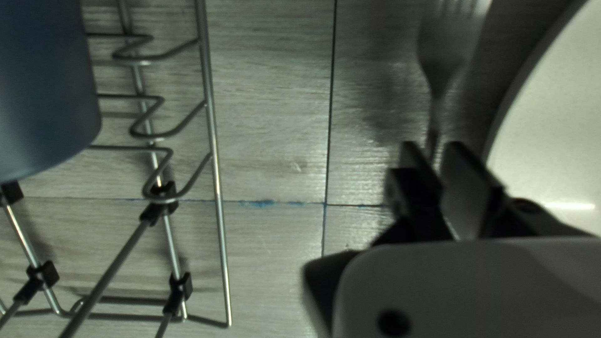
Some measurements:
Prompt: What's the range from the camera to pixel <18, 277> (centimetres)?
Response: I'd estimate 22.9 centimetres.

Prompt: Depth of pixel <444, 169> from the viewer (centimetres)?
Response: Somewhere near 14.3 centimetres.

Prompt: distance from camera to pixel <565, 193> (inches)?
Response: 7.1 inches.

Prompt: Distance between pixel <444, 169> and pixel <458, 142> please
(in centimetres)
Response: They're about 2.2 centimetres apart.

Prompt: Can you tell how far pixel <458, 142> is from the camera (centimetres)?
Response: I'd say 15.6 centimetres.

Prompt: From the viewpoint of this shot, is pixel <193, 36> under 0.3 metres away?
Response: Yes

